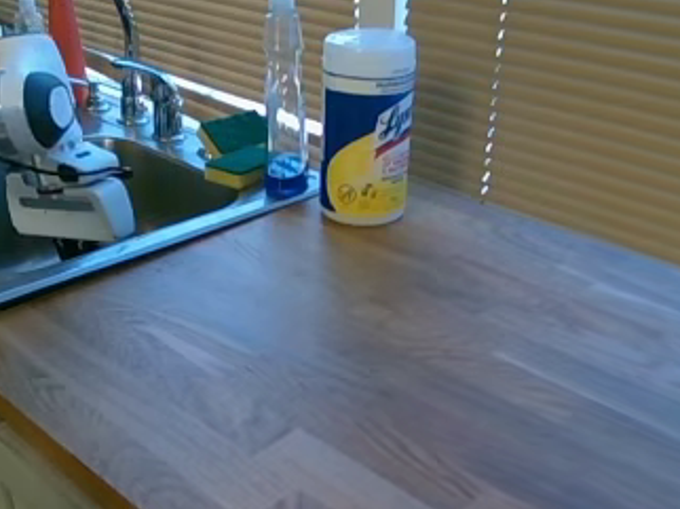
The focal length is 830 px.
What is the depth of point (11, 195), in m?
1.106
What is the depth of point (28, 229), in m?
1.120
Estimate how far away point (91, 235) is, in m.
1.055
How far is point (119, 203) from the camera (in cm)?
102.5
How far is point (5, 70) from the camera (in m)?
0.922
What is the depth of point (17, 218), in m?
1.122
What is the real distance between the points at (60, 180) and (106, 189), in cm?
5.8
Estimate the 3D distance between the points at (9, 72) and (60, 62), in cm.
9.3
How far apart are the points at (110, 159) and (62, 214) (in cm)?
10.4
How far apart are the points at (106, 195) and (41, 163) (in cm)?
8.9
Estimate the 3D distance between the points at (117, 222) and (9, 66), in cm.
21.2
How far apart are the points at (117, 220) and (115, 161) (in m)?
0.074
